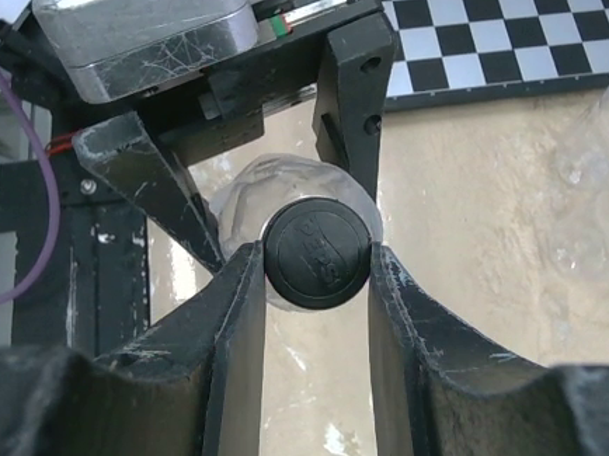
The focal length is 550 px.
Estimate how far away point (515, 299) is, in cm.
47.4
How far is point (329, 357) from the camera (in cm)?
45.3
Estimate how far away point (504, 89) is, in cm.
52.0
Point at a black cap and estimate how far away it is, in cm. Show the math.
Position in the image: (317, 243)
Opposite edges: (317, 198), (317, 309)
Apparent span = 309 − 198 = 111 px
Real span ≈ 2.9 cm
Depth = focal length × real span / apparent span = 550 × 2.9 / 111 = 14.4 cm
